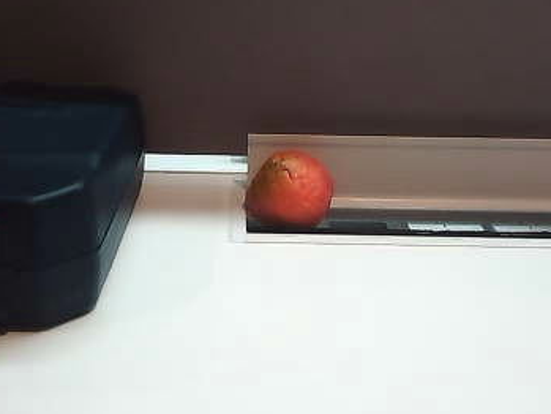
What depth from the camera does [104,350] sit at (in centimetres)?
42.3

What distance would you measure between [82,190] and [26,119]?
5.79 inches

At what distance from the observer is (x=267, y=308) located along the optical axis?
473 millimetres

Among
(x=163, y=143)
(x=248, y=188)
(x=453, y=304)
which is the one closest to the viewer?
(x=453, y=304)

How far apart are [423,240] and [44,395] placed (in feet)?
1.055

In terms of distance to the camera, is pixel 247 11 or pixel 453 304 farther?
pixel 247 11

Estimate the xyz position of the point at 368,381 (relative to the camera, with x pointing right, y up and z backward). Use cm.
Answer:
(5.2, -9.8, -40.3)

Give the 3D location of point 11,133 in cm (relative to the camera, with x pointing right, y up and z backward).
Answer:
(-18.9, 5.3, -51.0)

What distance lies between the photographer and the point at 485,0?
63.9 cm

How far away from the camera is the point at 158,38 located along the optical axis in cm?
64.5

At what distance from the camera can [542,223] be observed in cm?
61.6

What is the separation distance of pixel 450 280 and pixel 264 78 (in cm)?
26.2

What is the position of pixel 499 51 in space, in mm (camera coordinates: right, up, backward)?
(200, 139, -657)

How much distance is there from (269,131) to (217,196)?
0.277ft

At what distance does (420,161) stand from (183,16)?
0.249m

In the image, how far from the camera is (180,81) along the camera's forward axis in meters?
0.661

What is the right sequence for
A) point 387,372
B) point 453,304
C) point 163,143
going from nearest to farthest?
point 387,372 → point 453,304 → point 163,143

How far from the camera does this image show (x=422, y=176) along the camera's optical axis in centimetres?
66.2

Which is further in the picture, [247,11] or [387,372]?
[247,11]

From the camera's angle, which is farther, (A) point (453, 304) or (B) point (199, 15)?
(B) point (199, 15)

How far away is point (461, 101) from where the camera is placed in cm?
67.6

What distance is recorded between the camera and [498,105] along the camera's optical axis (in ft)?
2.224

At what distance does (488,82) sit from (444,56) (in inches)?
1.96
